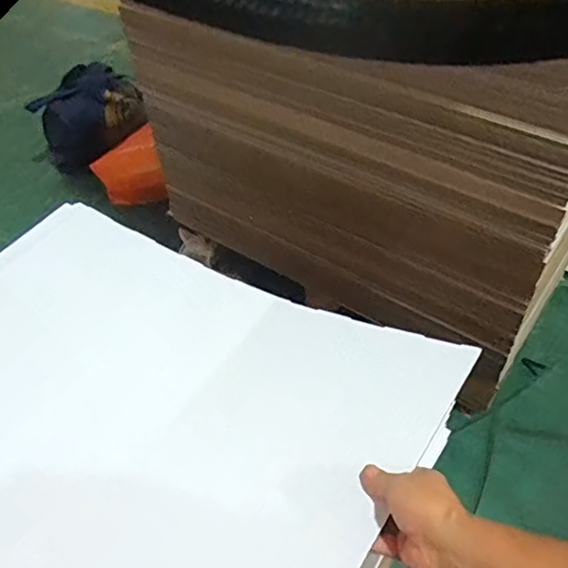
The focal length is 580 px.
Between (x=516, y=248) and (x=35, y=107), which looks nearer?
(x=516, y=248)

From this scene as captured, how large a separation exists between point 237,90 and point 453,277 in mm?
435

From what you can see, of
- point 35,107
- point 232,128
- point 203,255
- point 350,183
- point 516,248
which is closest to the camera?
point 516,248

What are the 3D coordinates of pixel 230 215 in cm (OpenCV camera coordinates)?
(-10.5, -13.6, 113.4)

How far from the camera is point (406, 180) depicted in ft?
2.559

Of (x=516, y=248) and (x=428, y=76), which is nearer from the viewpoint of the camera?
(x=428, y=76)

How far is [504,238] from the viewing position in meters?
0.735

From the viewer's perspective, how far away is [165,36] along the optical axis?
0.903 m

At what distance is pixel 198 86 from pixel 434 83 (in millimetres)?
426

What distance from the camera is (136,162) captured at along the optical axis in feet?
4.458

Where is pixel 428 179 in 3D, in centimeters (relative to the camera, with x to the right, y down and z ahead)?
(19.0, -13.6, 75.4)

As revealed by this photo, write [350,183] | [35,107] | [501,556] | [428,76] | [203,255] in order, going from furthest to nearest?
1. [35,107]
2. [203,255]
3. [350,183]
4. [428,76]
5. [501,556]

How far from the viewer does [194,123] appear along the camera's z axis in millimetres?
1017

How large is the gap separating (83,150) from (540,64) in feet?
4.014

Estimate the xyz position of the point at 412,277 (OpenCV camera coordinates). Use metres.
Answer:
(0.203, -0.010, 0.914)

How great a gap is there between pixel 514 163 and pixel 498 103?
0.073 metres

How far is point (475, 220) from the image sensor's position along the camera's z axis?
2.454 feet

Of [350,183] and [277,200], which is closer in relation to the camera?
[350,183]

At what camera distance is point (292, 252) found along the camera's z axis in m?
1.074

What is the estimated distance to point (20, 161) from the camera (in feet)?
5.091

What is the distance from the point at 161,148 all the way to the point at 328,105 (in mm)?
445

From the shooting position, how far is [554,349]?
112.7 cm

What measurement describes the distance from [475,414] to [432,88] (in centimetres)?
63.2
